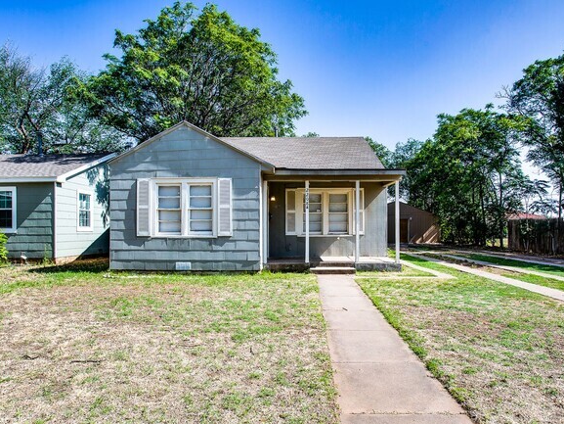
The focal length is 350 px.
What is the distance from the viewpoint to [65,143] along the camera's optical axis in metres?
28.3

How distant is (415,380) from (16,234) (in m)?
13.1

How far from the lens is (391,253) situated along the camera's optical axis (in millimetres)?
16619

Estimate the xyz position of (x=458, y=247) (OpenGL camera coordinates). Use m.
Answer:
(11.41, -2.26, -22.84)

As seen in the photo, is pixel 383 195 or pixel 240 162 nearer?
pixel 240 162

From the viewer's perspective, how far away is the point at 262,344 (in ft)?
13.7

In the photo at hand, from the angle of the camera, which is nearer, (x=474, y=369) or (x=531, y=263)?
(x=474, y=369)

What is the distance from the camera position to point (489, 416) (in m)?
2.61

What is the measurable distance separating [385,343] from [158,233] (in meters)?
7.00

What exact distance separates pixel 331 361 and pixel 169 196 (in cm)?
715

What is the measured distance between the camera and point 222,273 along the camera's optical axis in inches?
370

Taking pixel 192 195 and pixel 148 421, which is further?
pixel 192 195

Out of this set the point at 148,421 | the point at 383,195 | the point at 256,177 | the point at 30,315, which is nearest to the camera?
the point at 148,421

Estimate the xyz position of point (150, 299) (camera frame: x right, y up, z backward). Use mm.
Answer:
(-2459, -1620, -6628)

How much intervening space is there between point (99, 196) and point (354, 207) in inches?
398

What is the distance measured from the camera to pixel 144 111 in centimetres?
2039

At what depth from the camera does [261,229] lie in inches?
377

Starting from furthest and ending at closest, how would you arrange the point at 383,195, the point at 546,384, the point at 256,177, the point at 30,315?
the point at 383,195 > the point at 256,177 > the point at 30,315 > the point at 546,384

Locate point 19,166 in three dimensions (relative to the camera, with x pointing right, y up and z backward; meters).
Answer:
(-9.57, 1.64, -12.96)

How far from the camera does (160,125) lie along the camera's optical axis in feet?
63.9

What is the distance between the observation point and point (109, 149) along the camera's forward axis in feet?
97.4

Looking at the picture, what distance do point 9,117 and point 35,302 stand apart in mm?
27397

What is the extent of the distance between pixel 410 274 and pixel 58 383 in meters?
8.55
